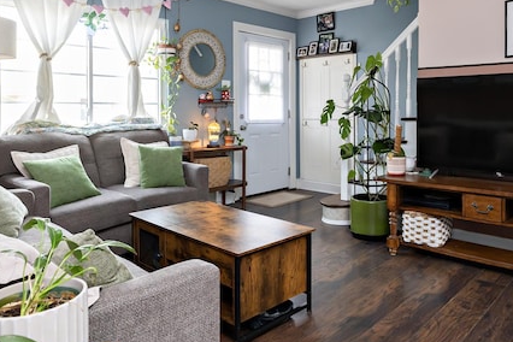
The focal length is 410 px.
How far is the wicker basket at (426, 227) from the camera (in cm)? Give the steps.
Edge pixels: (401, 225), (451, 234)
True size ≈ 39.1 cm
Size in pixels = √((451 − 401)² + (234 − 225)²) = 51 px
Distance = focal length × true size / size in pixels = 410 × 39.1 / 51 = 314.3 cm
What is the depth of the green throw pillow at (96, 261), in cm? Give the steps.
Edge pixels: (69, 234), (118, 283)
True size ≈ 22.9 cm
Size in pixels = √((118 − 69)² + (283 − 234)²) = 69 px
Distance = focal length × true size / size in pixels = 410 × 22.9 / 69 = 136.1 cm
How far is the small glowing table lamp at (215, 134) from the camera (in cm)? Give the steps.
Edge pixels: (214, 119), (214, 146)
True size ≈ 31.0 cm
Size in pixels = 146 − 119 = 27 px
Distance = focal length × true size / size in pixels = 410 × 31.0 / 27 = 470.7 cm
